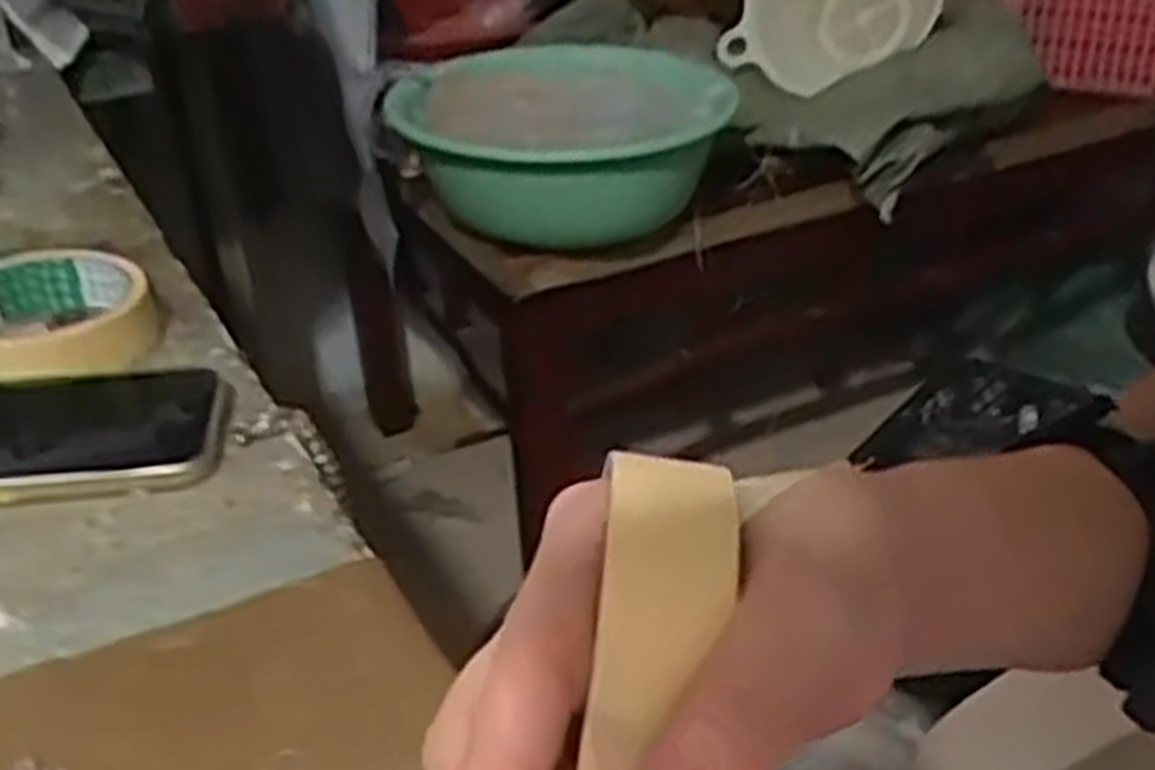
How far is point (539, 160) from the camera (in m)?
1.093
